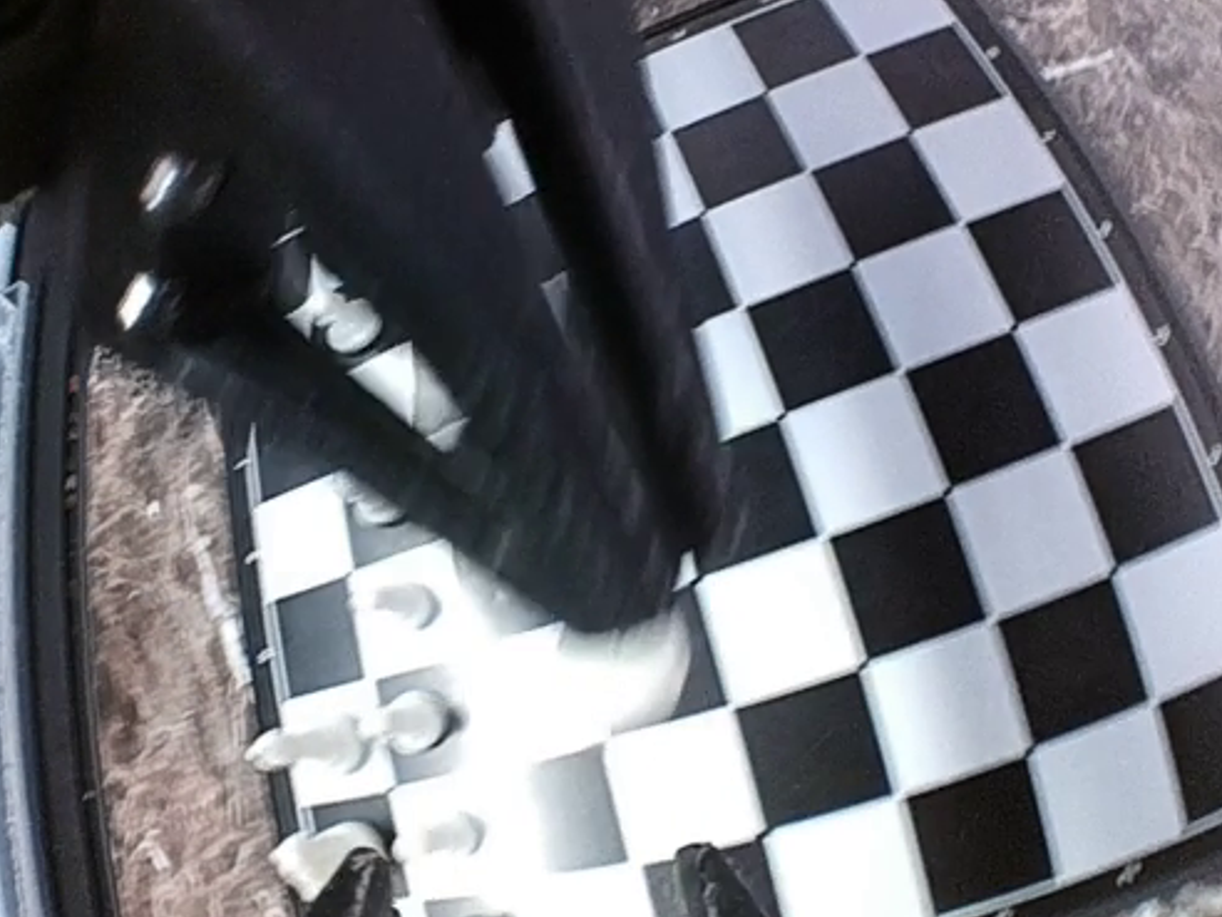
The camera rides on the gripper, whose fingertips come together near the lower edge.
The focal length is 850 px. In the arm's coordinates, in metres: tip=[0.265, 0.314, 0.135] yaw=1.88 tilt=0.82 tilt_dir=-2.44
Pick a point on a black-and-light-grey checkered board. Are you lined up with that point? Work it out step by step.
Black-and-light-grey checkered board: pixel (984, 677)
Spot straight below the gripper: (702, 796)
Error right in the picture ≈ 0.066 m
Error up in the picture ≈ 0.024 m
Picture right, in the arm's axes = (cos(yaw), sin(yaw)) = (cos(1.88), sin(1.88)) = (-0.304, 0.953)
Picture up, in the arm's axes = (-sin(yaw), cos(yaw)) = (-0.953, -0.304)
Move = error right · picture right + error up · picture up = 0.066 · (-0.304, 0.953) + 0.024 · (-0.953, -0.304) = (-0.043, 0.056) m
New position = tip + move = (0.265, 0.314) + (-0.043, 0.056) = (0.222, 0.370) m
Distance to move = √((-0.043)² + 0.056²) = 0.071 m
Lined up (within 0.02 m)? 0.071 ≥ 0.02, so no
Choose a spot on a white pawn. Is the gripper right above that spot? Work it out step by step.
White pawn: pixel (334, 744)
Spot straight below the gripper: (702, 796)
Error right in the picture ≈ -0.098 m
Error up in the picture ≈ 0.010 m
Picture right, in the arm's axes = (cos(yaw), sin(yaw)) = (cos(1.88), sin(1.88)) = (-0.304, 0.953)
Picture up, in the arm's axes = (-sin(yaw), cos(yaw)) = (-0.953, -0.304)
Move = error right · picture right + error up · picture up = -0.098 · (-0.304, 0.953) + 0.010 · (-0.953, -0.304) = (0.020, -0.096) m
New position = tip + move = (0.265, 0.314) + (0.020, -0.096) = (0.285, 0.218) m
Distance to move = √(0.020² + (-0.096)²) = 0.098 m
Lined up (within 0.02 m)? 0.098 ≥ 0.02, so no
